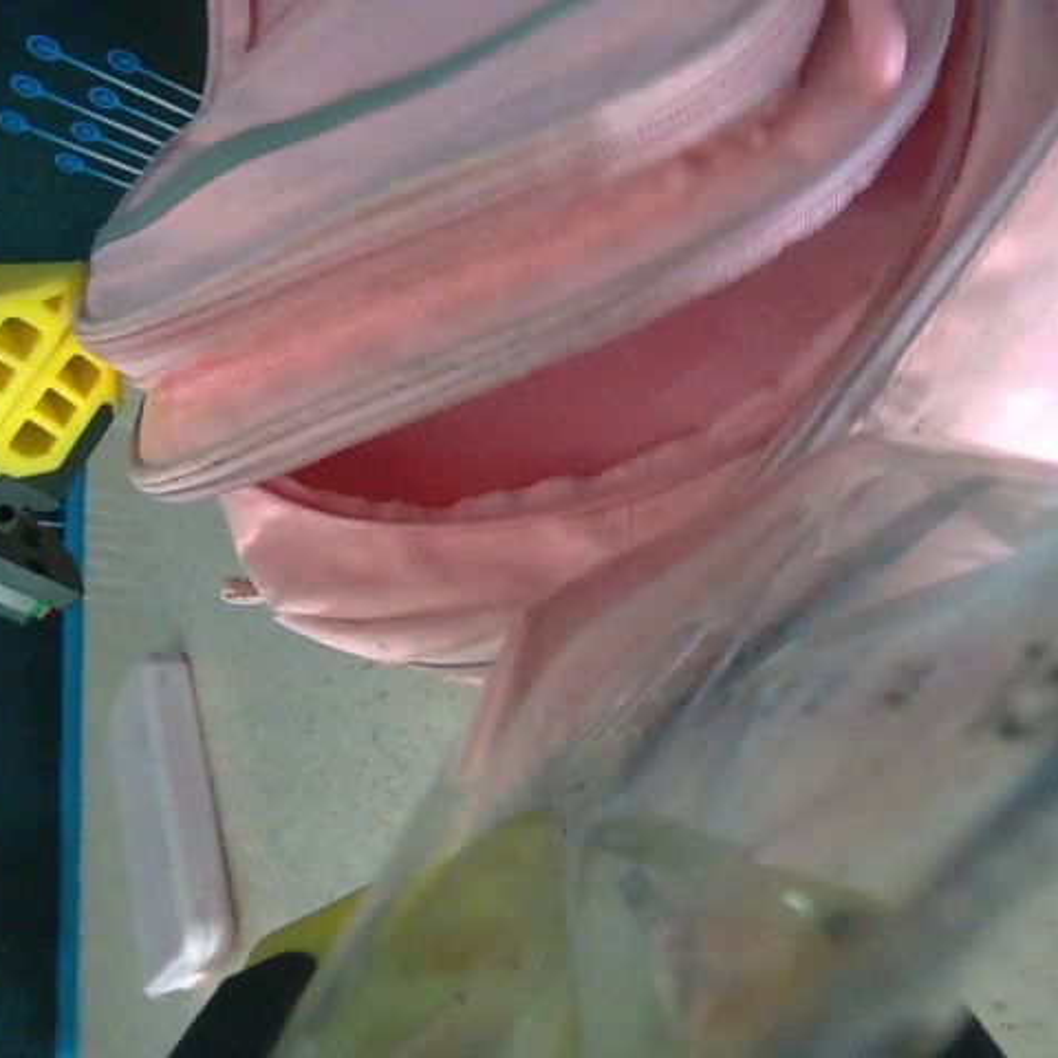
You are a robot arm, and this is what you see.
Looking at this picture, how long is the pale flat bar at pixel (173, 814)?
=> approx. 20.6 cm
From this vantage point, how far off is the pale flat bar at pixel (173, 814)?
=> approx. 51.1 cm
